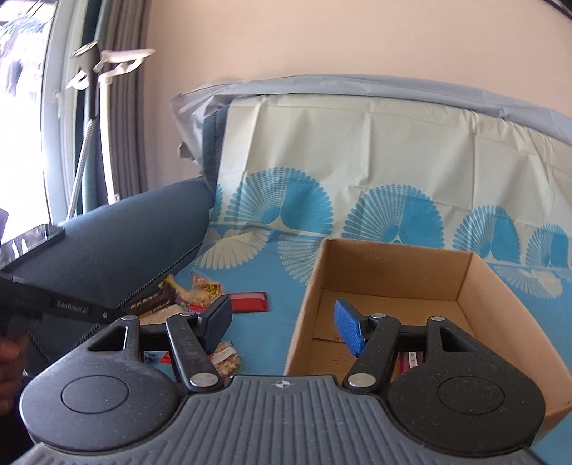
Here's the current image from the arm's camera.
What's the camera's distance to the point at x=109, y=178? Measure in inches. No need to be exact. 30 inches.
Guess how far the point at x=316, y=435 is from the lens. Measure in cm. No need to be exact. 4 centimetres.
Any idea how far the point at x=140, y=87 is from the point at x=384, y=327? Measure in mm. 1223 millimetres.
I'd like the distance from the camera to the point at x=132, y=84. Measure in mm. 831 millimetres.
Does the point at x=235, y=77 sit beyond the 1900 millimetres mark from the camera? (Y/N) N.
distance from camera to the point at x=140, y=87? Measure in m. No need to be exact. 0.88 metres.
